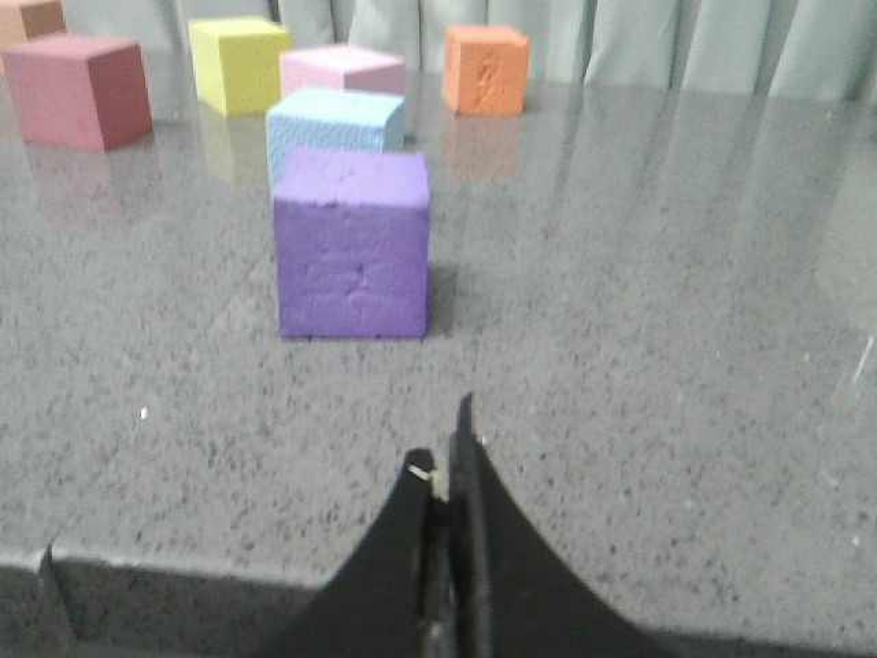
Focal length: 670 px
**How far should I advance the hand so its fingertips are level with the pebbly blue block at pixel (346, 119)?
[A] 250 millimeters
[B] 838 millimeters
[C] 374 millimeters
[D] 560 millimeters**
[A]

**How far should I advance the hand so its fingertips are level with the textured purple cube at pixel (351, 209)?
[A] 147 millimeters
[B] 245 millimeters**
[A]

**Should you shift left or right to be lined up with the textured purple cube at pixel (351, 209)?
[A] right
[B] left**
[B]

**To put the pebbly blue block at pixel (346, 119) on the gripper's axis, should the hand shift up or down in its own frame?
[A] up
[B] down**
[A]

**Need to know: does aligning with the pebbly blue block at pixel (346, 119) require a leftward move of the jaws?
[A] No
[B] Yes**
[B]

